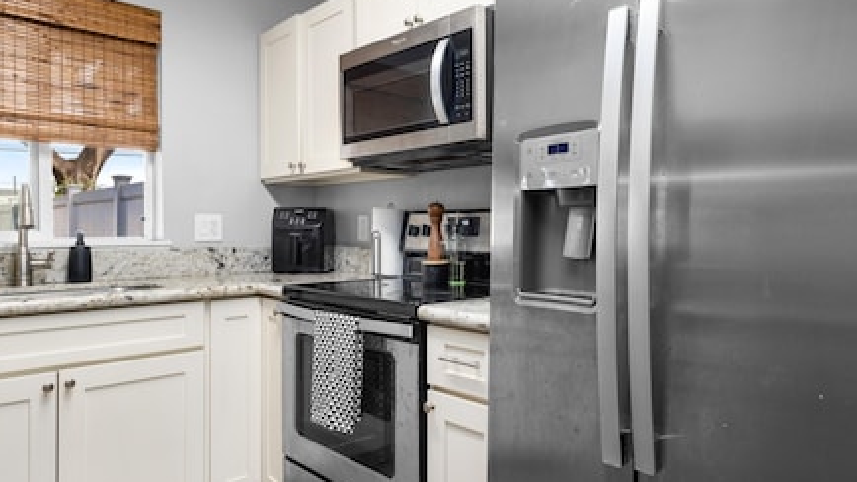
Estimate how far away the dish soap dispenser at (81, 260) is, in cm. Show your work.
Opposite edges: (79, 232), (79, 284)
Real size ≈ 21.1 cm
Size in the image = 284 − 232 = 52 px
Focal length ≈ 590 px
Depth = focal length × real size ÷ size in the image = 590 × 21.1 ÷ 52 = 239.4 cm
